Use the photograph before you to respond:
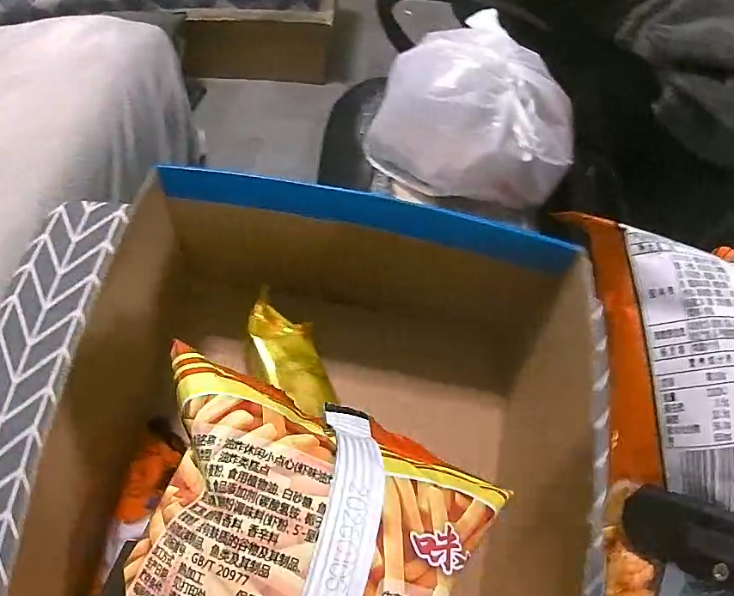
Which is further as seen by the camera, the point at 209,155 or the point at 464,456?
the point at 209,155

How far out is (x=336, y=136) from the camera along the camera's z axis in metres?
0.751

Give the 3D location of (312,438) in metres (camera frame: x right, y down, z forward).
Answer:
(-0.010, 0.025, 0.092)

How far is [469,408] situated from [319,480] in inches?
9.64

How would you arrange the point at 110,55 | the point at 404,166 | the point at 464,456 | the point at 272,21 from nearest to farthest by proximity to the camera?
the point at 464,456, the point at 404,166, the point at 110,55, the point at 272,21

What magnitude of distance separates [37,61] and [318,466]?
109.8 cm

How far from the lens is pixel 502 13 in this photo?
0.729 meters

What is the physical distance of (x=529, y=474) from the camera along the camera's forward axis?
0.839 ft

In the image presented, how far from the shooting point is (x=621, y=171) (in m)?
0.700

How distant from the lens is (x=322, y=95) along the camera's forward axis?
1.494 metres

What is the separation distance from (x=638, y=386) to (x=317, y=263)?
192mm

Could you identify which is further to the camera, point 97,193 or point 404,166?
point 97,193

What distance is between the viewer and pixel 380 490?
0.286 feet

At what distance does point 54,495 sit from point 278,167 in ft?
4.018

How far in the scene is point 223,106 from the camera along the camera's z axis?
1423 mm

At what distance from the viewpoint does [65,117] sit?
0.758 m

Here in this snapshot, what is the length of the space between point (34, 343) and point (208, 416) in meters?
0.282

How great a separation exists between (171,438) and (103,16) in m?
1.079

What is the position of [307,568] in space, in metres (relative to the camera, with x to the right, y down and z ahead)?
(-0.008, 0.043, 0.076)

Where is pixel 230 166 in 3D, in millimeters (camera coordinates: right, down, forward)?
(-333, -350, 1309)

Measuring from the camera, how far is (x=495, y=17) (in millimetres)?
640

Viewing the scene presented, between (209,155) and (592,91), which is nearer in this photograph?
(592,91)

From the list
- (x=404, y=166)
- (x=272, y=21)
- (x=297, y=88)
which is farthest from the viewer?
(x=297, y=88)
